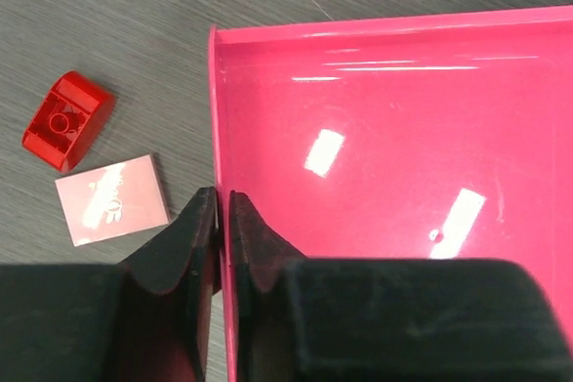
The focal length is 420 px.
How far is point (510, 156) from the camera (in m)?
0.180
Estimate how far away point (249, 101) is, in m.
0.185
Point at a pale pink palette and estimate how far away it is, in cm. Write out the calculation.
Location: (113, 205)
Edges: (64, 214), (160, 188)
Span in pixels = √((160 - 64)² + (214 - 188)²) = 99 px
Real span ≈ 7.4 cm
Distance = focal length × real span / span in pixels = 420 × 7.4 / 99 = 31.4 cm
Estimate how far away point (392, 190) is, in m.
0.186
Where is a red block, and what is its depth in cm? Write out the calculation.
Location: (67, 122)
Edges: (44, 160), (92, 83)
Span in pixels = √((92 - 44)² + (160 - 83)²) = 91 px
Real span ≈ 5.9 cm
Distance = focal length × real span / span in pixels = 420 × 5.9 / 91 = 27.2 cm
